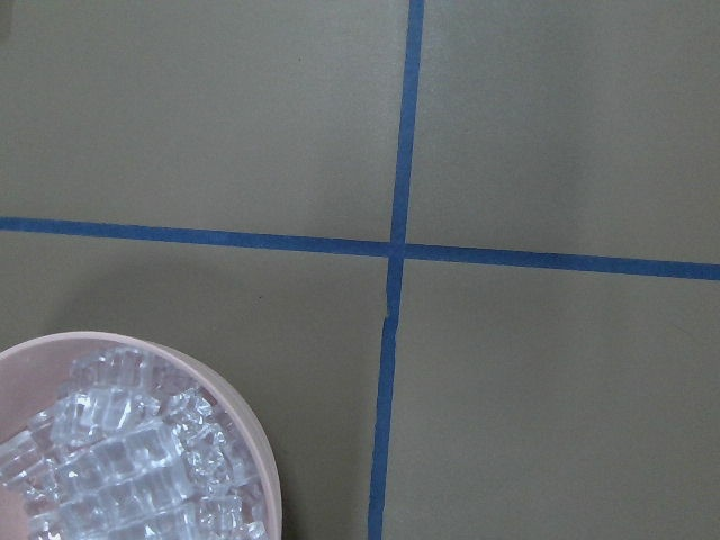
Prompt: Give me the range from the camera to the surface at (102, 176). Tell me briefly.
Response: Roughly 37.0 centimeters.

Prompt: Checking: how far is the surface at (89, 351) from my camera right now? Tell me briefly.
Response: Estimated at 29.4 centimeters.

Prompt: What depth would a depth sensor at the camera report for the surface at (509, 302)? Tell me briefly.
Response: About 33.7 centimeters.

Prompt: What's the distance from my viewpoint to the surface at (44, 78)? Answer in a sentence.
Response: I'd say 37.9 centimeters.

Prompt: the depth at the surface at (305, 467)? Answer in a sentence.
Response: It's 34.6 centimeters away.

